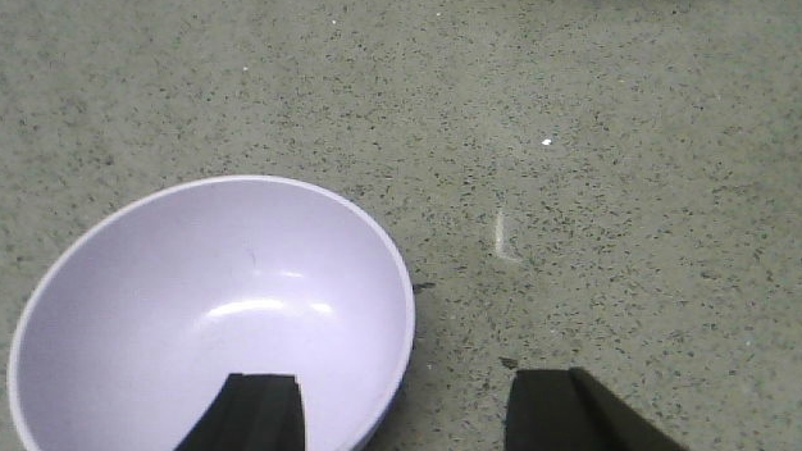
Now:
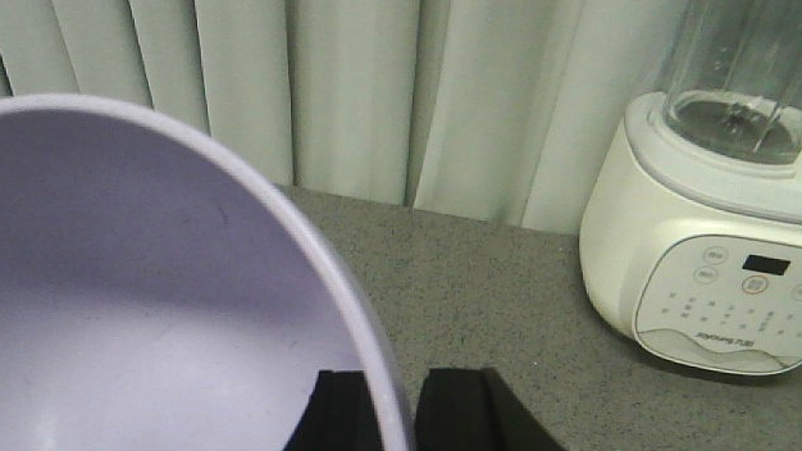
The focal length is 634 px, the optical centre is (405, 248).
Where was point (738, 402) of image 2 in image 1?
[679, 3]
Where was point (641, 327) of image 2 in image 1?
out of view
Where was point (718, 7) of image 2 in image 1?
out of view
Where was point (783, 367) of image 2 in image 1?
out of view
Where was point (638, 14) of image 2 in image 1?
out of view
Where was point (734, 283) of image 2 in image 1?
out of view
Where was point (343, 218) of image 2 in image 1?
out of view
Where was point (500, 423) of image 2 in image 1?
on the gripper
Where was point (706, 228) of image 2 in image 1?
out of view
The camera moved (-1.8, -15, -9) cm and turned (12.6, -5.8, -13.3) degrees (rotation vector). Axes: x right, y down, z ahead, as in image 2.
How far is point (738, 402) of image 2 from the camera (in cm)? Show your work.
Match in image 1: (679, 3)
Lens distortion: small
With the camera's turn undone = (679, 3) rotated by (-12.6, 5.8, 13.3) degrees = (777, 219)
Disparity in y = 219 − 402 = -183 px
Pixels from centre = 219 − 248 = -29 px
Depth = (focal length × move down − pixels from centre × move ahead) / disparity = (634 × (-15) − (-29) × (-9)) / (-183) = (-9510 − 261) / (-183) = -9771 / (-183) = 53.4 cm
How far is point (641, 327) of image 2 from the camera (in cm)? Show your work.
Match in image 1: out of view, so can't triangulate
Estimated depth ≈ 53.1 cm
